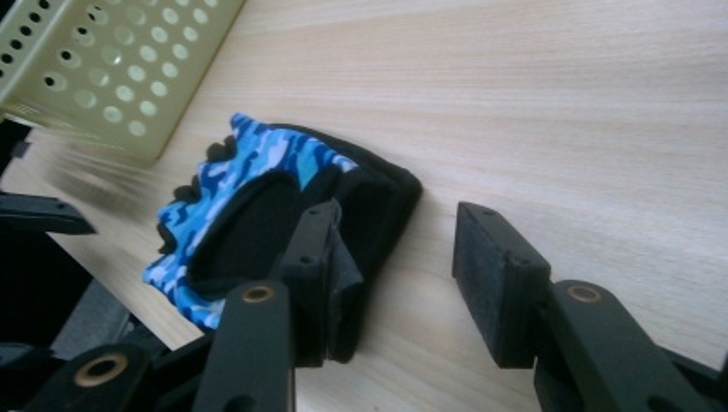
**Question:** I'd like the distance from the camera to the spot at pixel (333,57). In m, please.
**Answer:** About 0.199 m

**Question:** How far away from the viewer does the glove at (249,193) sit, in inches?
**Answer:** About 5.8 in

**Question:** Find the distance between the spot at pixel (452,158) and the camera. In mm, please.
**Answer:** About 137 mm

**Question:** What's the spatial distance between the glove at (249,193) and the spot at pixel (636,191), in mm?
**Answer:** About 129 mm

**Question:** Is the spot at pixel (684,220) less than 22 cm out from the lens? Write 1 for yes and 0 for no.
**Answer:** 1

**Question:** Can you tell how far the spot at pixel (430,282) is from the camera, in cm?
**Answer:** About 12.3 cm

